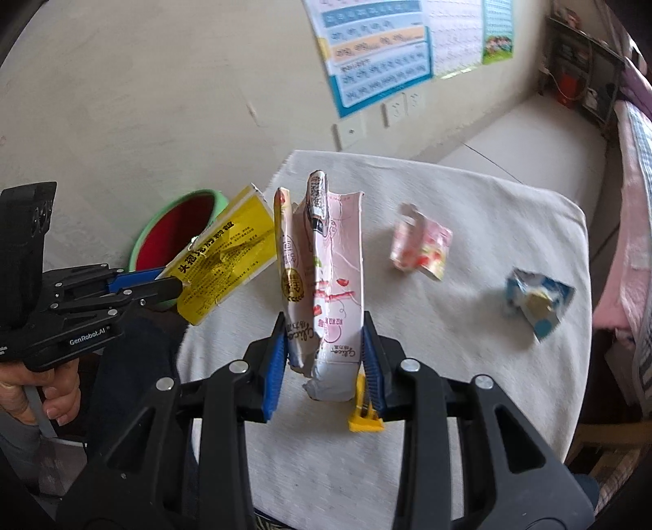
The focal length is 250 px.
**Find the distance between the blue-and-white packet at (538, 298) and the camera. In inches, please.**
Looks like 7.5 in.

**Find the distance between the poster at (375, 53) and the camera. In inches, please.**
Looks like 18.3 in.

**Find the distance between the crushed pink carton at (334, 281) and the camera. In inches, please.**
Looks like 4.1 in.

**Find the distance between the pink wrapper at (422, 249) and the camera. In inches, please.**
Looks like 9.9 in.

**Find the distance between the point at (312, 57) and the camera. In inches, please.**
Looks like 16.1 in.

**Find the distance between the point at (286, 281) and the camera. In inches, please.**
Looks like 4.1 in.

